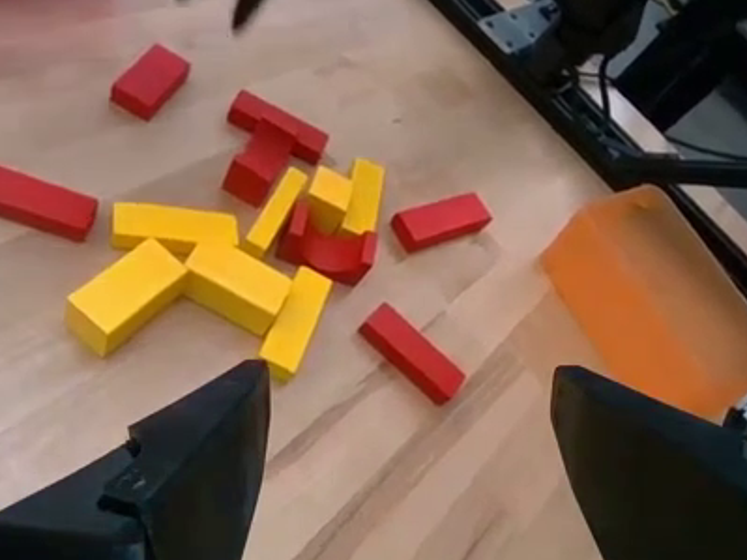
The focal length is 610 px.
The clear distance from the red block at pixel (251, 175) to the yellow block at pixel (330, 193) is 0.023 m.
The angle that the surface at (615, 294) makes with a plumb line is 0°.
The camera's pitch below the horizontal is 49°.
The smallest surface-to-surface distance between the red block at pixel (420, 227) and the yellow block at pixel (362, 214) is 0.015 m.
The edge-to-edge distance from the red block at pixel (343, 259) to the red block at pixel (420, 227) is 0.037 m.
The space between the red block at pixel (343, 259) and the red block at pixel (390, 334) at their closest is 0.025 m.
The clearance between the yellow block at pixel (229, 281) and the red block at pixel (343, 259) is 0.042 m.
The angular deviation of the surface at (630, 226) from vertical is 84°.
